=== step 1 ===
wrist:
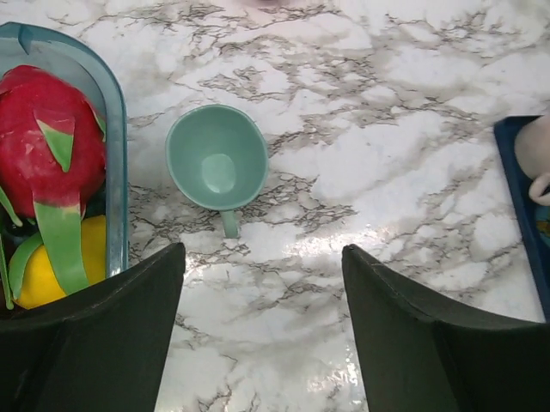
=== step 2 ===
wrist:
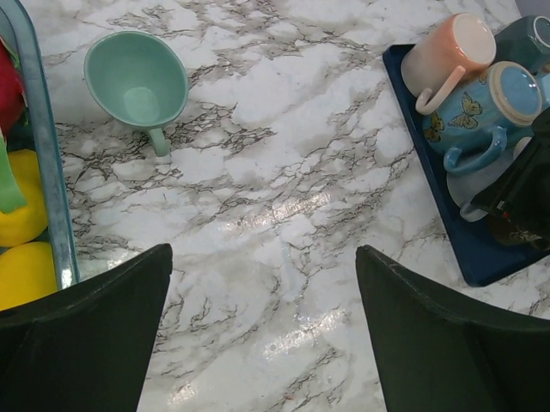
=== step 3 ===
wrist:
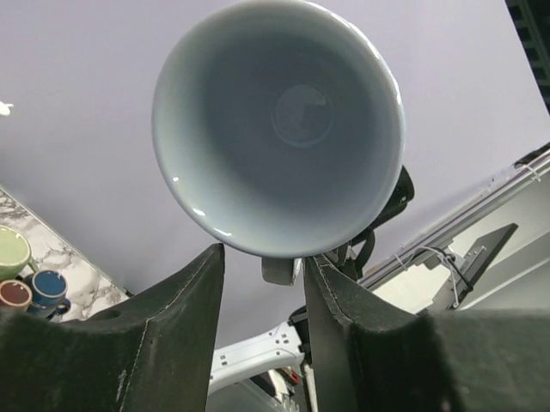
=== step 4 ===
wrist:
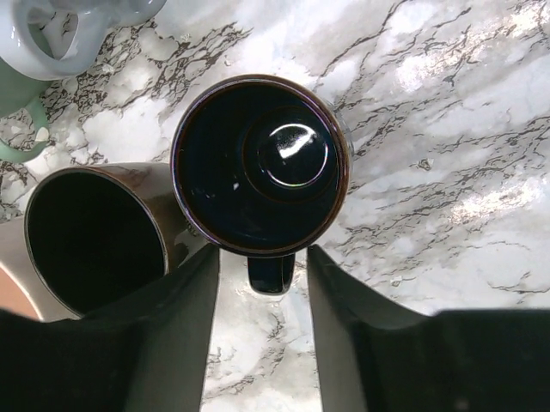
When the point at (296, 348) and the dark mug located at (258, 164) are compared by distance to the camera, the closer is the dark mug located at (258, 164).
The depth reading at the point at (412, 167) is 178 millimetres.
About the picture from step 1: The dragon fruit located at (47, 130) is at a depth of 235 millimetres.
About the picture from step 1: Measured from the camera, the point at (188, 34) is 373 millimetres away.
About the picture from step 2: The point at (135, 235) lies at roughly 335 millimetres from the camera.
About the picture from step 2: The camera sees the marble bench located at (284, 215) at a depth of 390 millimetres.
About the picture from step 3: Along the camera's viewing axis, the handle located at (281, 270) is 138 millimetres out.
